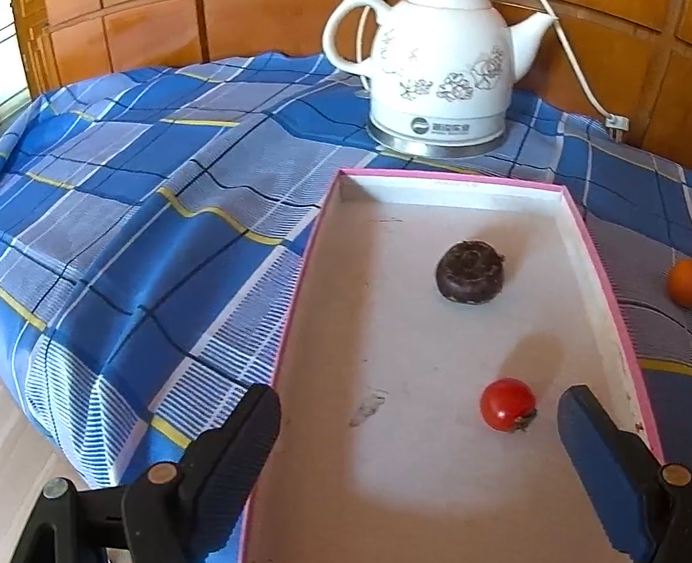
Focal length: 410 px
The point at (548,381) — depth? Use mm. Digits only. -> 209
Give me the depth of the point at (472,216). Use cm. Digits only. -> 31.4
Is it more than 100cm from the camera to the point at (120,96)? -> no
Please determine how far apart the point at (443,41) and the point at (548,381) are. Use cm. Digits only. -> 29.5
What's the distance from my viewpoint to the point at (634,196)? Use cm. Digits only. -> 33.5
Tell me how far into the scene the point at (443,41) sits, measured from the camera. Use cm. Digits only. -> 31.6
